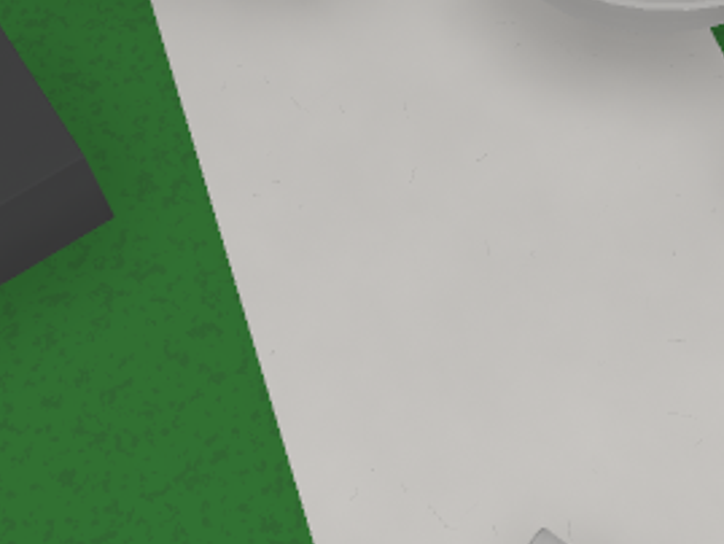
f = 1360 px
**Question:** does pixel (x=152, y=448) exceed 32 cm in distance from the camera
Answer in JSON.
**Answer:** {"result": true}

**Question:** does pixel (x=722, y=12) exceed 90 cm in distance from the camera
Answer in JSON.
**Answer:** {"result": false}

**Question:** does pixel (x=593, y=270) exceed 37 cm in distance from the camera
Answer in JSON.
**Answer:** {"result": true}

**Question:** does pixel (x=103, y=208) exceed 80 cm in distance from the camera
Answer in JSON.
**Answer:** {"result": false}

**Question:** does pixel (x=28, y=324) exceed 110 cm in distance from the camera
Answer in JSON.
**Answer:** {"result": false}

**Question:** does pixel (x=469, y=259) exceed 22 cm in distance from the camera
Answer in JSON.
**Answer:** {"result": true}

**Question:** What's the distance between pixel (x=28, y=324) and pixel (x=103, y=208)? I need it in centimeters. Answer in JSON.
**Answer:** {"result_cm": 5.2}

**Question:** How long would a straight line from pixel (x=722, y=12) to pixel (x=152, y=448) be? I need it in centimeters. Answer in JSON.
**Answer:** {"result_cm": 26.0}

